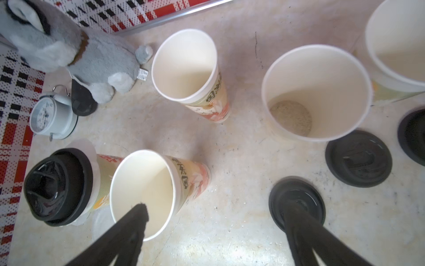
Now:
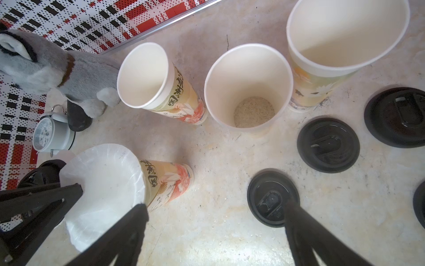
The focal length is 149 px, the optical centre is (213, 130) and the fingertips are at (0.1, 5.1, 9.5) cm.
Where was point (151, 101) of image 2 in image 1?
[194, 95]
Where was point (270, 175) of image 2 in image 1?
[296, 183]
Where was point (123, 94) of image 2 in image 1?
[158, 83]
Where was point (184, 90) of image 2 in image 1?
[221, 85]
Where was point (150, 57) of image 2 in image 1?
[193, 45]
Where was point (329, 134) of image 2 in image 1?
[362, 147]
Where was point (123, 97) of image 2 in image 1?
[158, 86]
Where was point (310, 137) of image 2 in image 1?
[342, 149]
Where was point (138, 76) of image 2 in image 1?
[175, 64]
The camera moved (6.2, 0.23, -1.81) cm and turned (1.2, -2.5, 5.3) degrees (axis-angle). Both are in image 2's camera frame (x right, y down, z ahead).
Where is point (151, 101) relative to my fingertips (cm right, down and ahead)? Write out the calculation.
Match in image 1: (194, 95)
Lens distortion: small
With the camera's turn undone = (194, 95) rotated by (-1.2, 2.5, -5.3) degrees = (198, 100)
Parallax in x = 198 - 151 = 47 px
Pixels from centre = 198 - 213 = -15 px
Depth = (focal length * move right - pixels from centre * move ahead) / parallax = (149 * 6.2 - (-15) * (-1.81)) / 47 = (923.8 - 27.15) / 47 = 896.65 / 47 = 19.1 cm
Right of the camera ~ -8.0 cm
Down from the camera ~ -3.5 cm
From the fingertips = (right, down, depth) - fingertips = (-8.0, -3.5, 19.1) - (0.1, 5.1, 9.5) = (-8.1, -8.6, 9.6) cm
Would closing now pinch that exact spot? no
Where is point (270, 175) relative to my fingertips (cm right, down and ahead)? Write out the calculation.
Match in image 1: (296, 183)
Lens distortion: small
With the camera's turn undone = (296, 183) rotated by (-1.2, 2.5, -5.3) degrees = (310, 180)
Parallax in x = 310 - 270 = 40 px
Pixels from centre = 310 - 213 = 97 px
Depth = (focal length * move right - pixels from centre * move ahead) / parallax = (149 * 6.2 - 97 * (-1.81)) / 40 = (923.8 - (-175.57)) / 40 = 1099.37 / 40 = 27.5 cm
Right of the camera ~ 10.5 cm
Down from the camera ~ 7.6 cm
From the fingertips = (right, down, depth) - fingertips = (10.5, 7.6, 27.5) - (0.1, 5.1, 9.5) = (10.4, 2.5, 18.0) cm
Would closing now pinch that exact spot? no
